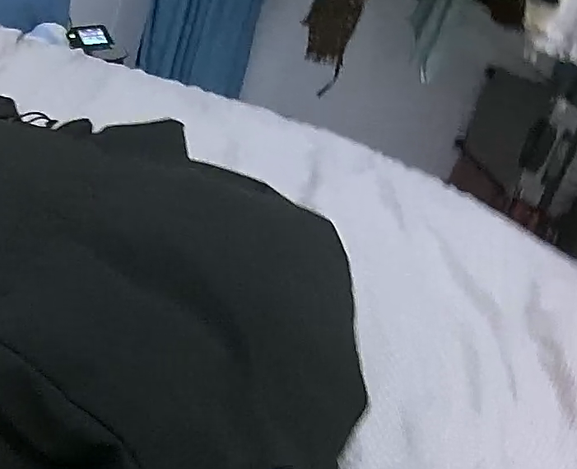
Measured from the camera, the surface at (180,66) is 1.97 metres away.
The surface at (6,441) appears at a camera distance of 0.09 metres.
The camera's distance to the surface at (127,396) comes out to 0.10 metres.
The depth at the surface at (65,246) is 0.12 metres.
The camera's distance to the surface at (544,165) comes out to 1.59 metres.
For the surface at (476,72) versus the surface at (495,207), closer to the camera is the surface at (495,207).
